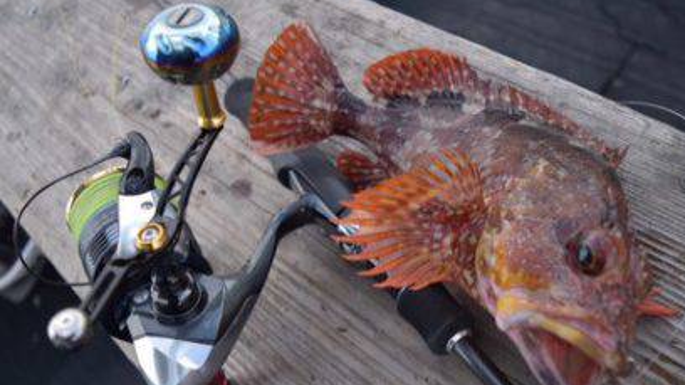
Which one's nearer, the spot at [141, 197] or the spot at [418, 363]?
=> the spot at [141, 197]
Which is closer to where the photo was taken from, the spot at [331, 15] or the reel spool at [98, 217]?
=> the reel spool at [98, 217]
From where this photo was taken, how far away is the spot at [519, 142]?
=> 14 inches
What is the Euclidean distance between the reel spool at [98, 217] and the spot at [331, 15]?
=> 8 inches
